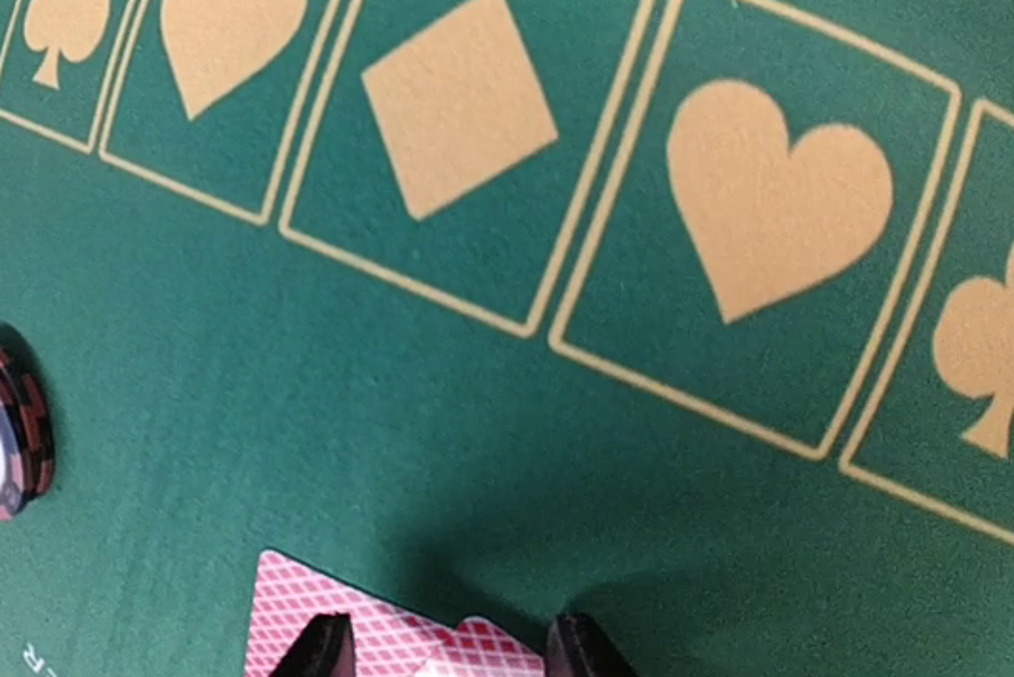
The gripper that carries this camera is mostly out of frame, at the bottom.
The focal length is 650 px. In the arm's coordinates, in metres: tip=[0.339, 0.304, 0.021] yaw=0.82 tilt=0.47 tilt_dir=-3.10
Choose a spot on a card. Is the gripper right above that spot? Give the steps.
Card: at (395, 639)
Going straight down, the gripper lands at: (462, 630)
Offset right in the image ≈ -0.012 m
Offset up in the image ≈ -0.005 m
Image right, in the arm's axes = (cos(yaw), sin(yaw)) = (cos(0.82), sin(0.82)) = (0.682, 0.731)
Image up, in the arm's axes = (-sin(yaw), cos(yaw)) = (-0.731, 0.682)
Move = offset right × image right + offset up × image up = -0.012 × (0.682, 0.731) + (-0.005) × (-0.731, 0.682) = (-0.005, -0.012) m
Target = tip + move = (0.339, 0.304) + (-0.005, -0.012) = (0.334, 0.292) m
Length of the move = √((-0.005)² + (-0.012)²) = 0.013 m
Lined up (within 0.02 m)? 0.013 < 0.02, so yes
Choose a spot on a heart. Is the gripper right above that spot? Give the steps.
Heart: at (780, 216)
Going straight down, the gripper lands at: (462, 630)
Offset right in the image ≈ 0.045 m
Offset up in the image ≈ 0.066 m
Image right, in the arm's axes = (cos(yaw), sin(yaw)) = (cos(0.82), sin(0.82)) = (0.682, 0.731)
Image up, in the arm's axes = (-sin(yaw), cos(yaw)) = (-0.731, 0.682)
Move = offset right × image right + offset up × image up = 0.045 × (0.682, 0.731) + 0.066 × (-0.731, 0.682) = (-0.018, 0.078) m
Target = tip + move = (0.339, 0.304) + (-0.018, 0.078) = (0.321, 0.382) m
Length of the move = √((-0.018)² + 0.078²) = 0.080 m
Lined up (within 0.02 m)? 0.080 ≥ 0.02, so no
